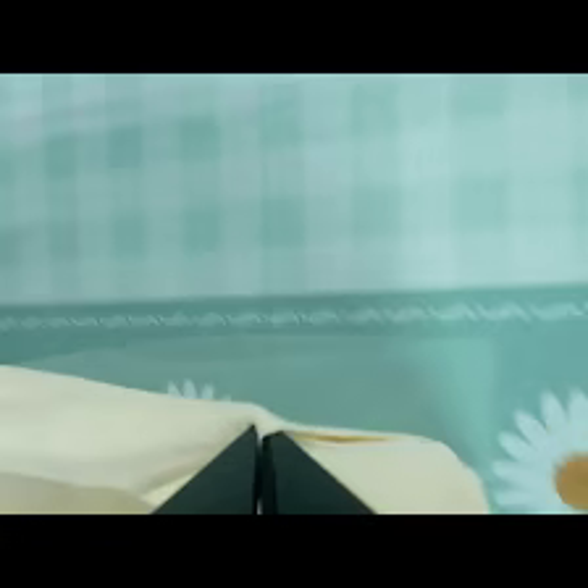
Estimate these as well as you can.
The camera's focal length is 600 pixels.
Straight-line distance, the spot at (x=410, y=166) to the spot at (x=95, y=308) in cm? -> About 32.4 cm.
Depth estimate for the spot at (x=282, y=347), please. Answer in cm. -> About 51.8 cm.
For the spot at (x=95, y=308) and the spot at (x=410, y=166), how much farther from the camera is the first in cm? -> About 12.4 cm.
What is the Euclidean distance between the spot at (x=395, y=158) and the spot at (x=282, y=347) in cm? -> About 18.0 cm.
